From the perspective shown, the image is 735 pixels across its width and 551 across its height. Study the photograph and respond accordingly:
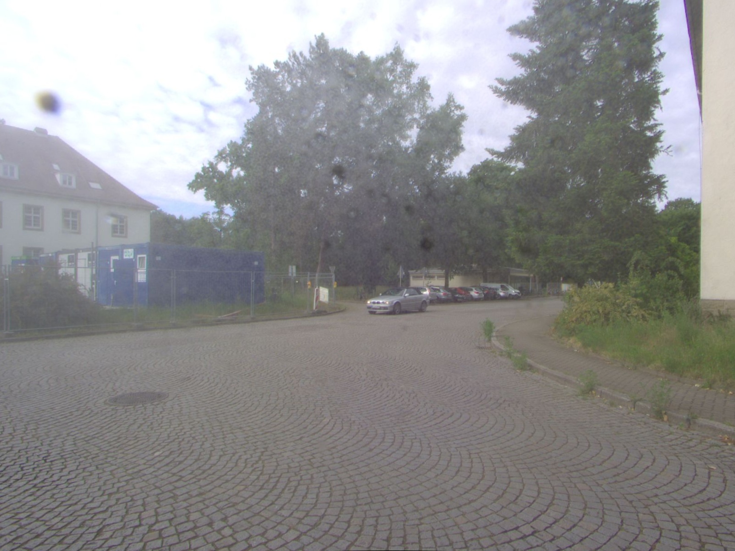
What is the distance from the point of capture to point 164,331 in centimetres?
1498

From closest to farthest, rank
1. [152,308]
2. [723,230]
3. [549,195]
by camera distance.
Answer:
[723,230]
[549,195]
[152,308]

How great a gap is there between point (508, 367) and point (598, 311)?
404 centimetres

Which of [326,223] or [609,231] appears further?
[326,223]

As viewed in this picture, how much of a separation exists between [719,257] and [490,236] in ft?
157

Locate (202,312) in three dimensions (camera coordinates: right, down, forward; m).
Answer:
(-7.04, 1.51, 19.70)

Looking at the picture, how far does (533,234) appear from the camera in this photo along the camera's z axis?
15.7m

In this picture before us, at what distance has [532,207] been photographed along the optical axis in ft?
64.9

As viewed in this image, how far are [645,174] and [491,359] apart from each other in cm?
1140

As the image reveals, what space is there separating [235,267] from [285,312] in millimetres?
3749

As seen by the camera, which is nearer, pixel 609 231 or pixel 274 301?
pixel 609 231

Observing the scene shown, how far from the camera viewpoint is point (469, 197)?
6126cm

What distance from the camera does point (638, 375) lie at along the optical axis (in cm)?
754

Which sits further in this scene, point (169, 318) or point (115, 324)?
point (169, 318)

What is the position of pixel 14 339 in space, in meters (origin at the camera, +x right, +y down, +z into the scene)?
(-9.94, 1.73, 13.22)

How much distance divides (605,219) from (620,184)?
3204 millimetres

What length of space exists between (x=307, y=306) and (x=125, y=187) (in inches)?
1397

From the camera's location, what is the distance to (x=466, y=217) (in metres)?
53.1

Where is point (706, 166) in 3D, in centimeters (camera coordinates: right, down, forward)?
(1041, -322, 1340)

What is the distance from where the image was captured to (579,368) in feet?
27.6

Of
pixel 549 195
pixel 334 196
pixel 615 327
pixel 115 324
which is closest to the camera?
pixel 615 327

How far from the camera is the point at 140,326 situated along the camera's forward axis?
52.3 ft

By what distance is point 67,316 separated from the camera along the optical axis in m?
15.2
